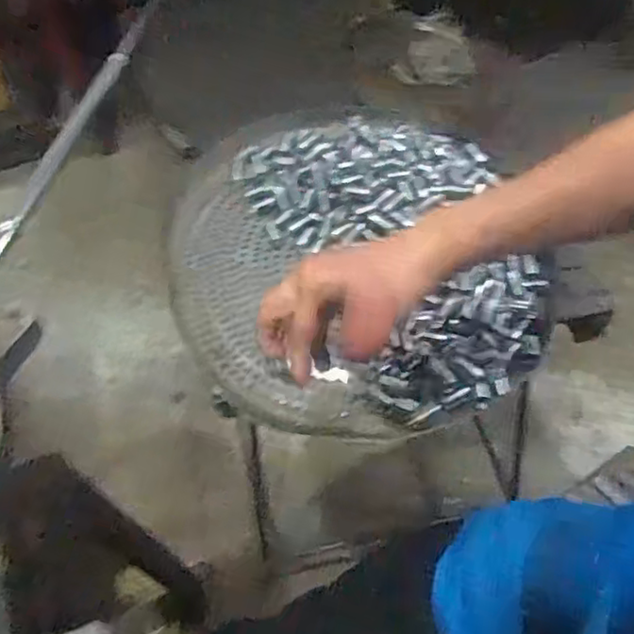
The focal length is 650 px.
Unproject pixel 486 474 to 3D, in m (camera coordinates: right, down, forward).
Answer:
(0.330, 0.305, 1.287)

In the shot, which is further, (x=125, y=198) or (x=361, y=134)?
(x=125, y=198)

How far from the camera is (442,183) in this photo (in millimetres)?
669

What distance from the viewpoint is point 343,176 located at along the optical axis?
2.243 ft

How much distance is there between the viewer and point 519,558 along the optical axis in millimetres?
495

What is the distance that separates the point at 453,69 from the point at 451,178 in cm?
107.2

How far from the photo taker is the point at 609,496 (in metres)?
0.617

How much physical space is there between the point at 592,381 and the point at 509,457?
0.280 metres

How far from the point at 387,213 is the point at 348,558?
77.8 centimetres

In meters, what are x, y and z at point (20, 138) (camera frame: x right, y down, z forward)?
(-0.753, -0.455, 1.610)

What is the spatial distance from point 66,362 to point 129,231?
371mm

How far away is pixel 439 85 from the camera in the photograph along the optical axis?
163.6 cm

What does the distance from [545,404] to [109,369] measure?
36.68 inches

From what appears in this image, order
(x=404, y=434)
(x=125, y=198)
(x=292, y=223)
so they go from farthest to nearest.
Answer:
1. (x=125, y=198)
2. (x=292, y=223)
3. (x=404, y=434)

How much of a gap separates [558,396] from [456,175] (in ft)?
2.702

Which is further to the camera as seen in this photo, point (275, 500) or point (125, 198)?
point (125, 198)

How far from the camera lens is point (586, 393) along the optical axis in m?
1.365

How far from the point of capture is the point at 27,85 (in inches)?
72.68

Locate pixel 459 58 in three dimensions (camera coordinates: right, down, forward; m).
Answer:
(0.357, -0.649, 1.613)

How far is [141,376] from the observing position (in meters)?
1.462

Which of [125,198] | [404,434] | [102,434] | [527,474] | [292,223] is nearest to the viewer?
[404,434]

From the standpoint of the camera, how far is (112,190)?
166.6 cm
